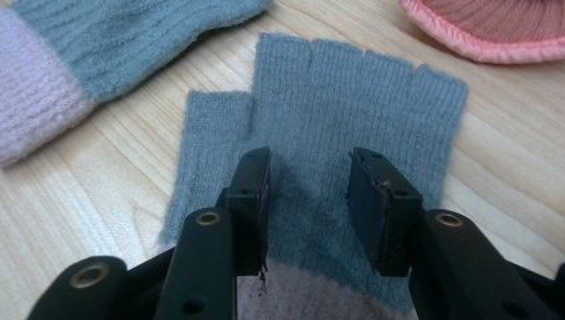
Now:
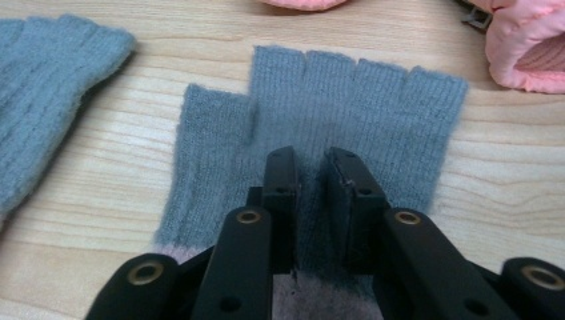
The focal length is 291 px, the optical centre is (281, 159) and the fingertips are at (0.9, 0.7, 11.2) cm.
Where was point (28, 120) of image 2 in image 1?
[151, 34]
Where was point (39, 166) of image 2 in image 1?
[138, 77]
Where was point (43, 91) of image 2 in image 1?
[175, 13]
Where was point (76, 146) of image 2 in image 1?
[175, 74]
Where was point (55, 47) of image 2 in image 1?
out of view
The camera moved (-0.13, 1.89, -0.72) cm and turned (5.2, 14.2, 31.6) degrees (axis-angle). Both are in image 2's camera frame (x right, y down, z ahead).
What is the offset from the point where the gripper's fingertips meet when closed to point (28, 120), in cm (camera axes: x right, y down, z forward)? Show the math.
In image 1: (151, 34)
Lens distortion: small
Without the rotation = (151, 34) rotated by (-5.2, -14.2, -31.6) degrees = (9, 164)
Disparity in y = 164 - 120 = 44 px
Pixels from centre = 164 - 159 = 5 px
Depth = (focal length * move down - pixels from centre * move ahead) / disparity = (291 * 1.89 - 5 * (-0.72)) / 44 = (549.99 - (-3.6)) / 44 = 553.59 / 44 = 12.6 cm
Right of the camera = (x - centre x) * depth / focal length = (28 - 281) * 12.6 / 291 = -11.0 cm
Down from the camera = (y - centre y) * depth / focal length = (120 - 159) * 12.6 / 291 = -1.7 cm
Offset = (right, down, depth) - fingertips = (-11.0, -1.7, 12.6) - (0.9, 0.7, 11.2) = (-11.9, -2.4, 1.4) cm
Between the fingers? no
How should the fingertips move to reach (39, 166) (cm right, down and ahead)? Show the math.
In image 1: (138, 77)
Lens distortion: small
Without the rotation = (138, 77) rotated by (-5.2, -14.2, -31.6) degrees = (19, 215)
Disparity in y = 215 - 166 = 49 px
Pixels from centre = 215 - 159 = 56 px
Depth = (focal length * move down - pixels from centre * move ahead) / disparity = (291 * 1.89 - 56 * (-0.72)) / 49 = (549.99 - (-40.32)) / 49 = 590.31 / 49 = 12.0 cm
Right of the camera = (x - centre x) * depth / focal length = (39 - 281) * 12.0 / 291 = -10.0 cm
Down from the camera = (y - centre y) * depth / focal length = (166 - 159) * 12.0 / 291 = 0.3 cm
Offset = (right, down, depth) - fingertips = (-10.0, 0.3, 12.0) - (0.9, 0.7, 11.2) = (-10.9, -0.4, 0.8) cm
Between the fingers? no
